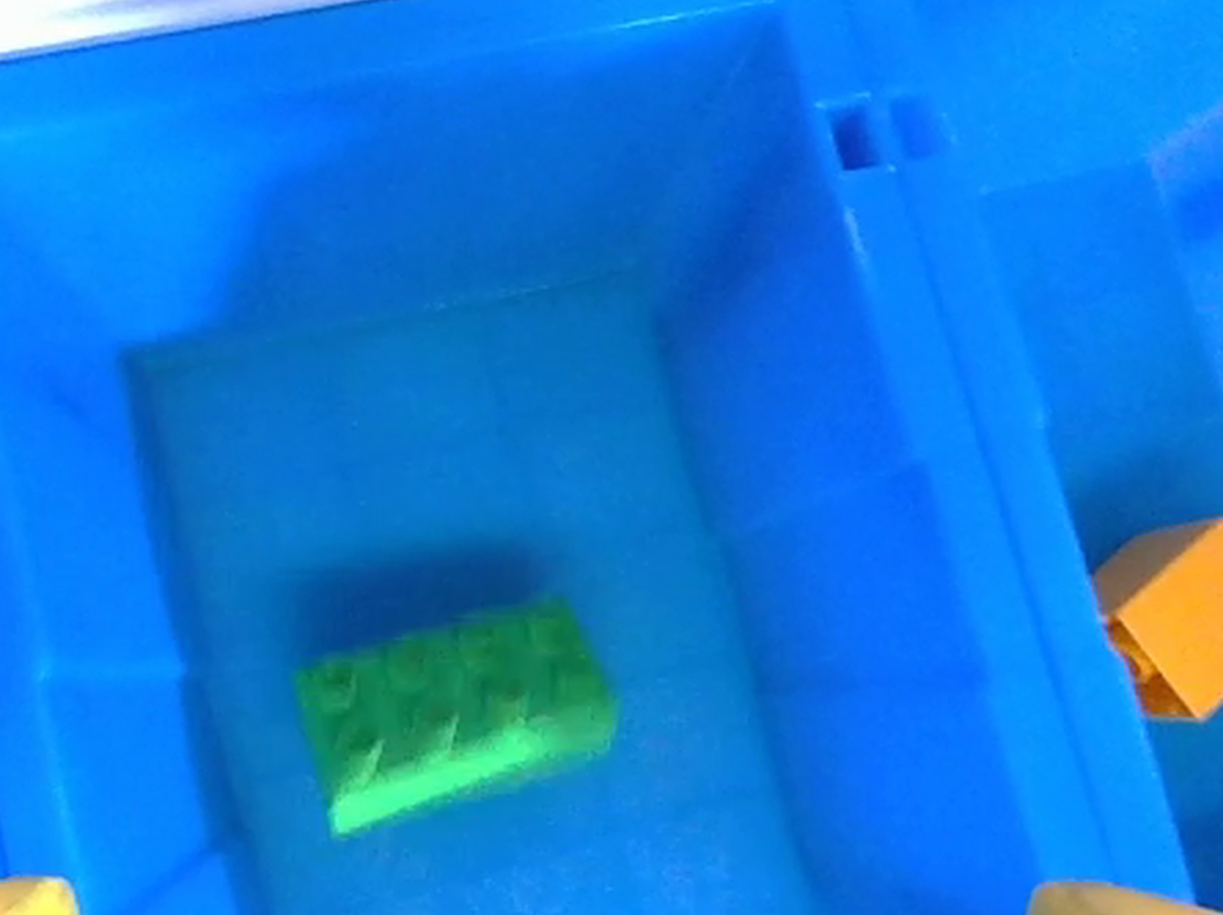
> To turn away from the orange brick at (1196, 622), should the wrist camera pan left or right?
left
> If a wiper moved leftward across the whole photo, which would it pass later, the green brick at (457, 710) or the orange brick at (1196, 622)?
the green brick
